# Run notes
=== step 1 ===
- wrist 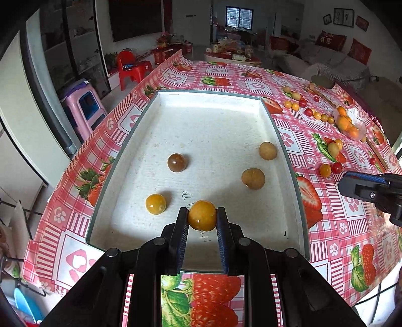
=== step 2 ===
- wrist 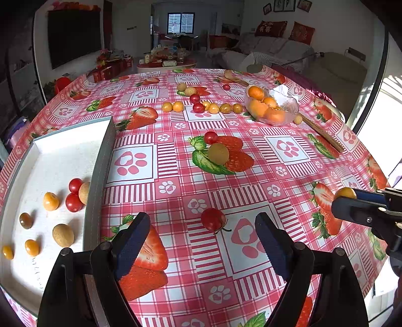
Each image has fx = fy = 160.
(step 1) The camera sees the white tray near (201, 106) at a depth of two hundred ninety millimetres.
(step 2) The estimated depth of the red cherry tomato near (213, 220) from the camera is one hundred forty millimetres.
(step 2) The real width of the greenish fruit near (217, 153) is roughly twenty-eight millimetres.
